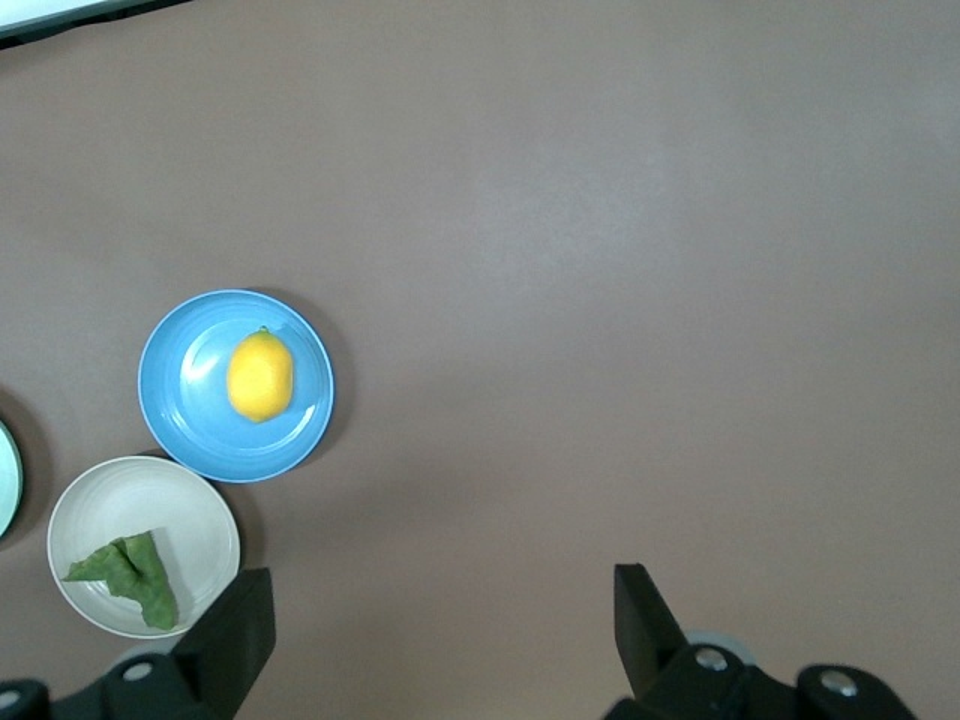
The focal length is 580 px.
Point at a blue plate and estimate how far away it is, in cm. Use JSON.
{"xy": [188, 413], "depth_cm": 60.3}
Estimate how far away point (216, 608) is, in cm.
12.6
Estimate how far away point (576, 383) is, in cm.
61.3
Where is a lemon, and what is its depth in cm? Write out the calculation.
Location: (258, 377)
Edge pixels: (260, 330), (260, 422)
Span in the image = 422 − 330 = 92 px
Physical span ≈ 8.9 cm
Depth = focal length × physical span / span in the image = 580 × 8.9 / 92 = 56.1 cm
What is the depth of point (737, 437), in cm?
62.0
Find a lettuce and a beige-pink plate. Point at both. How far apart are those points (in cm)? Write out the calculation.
Lettuce: at (132, 573), depth ≈ 59.6 cm
Beige-pink plate: at (98, 512), depth ≈ 61.5 cm
Difference in the image plane ≈ 7.6 cm
Depth difference = 61.5 − 59.6 = 1.9 cm
Total distance = √(difference in the image plane² + depth difference²) = √(7.6² + 1.9²) = 7.8 cm
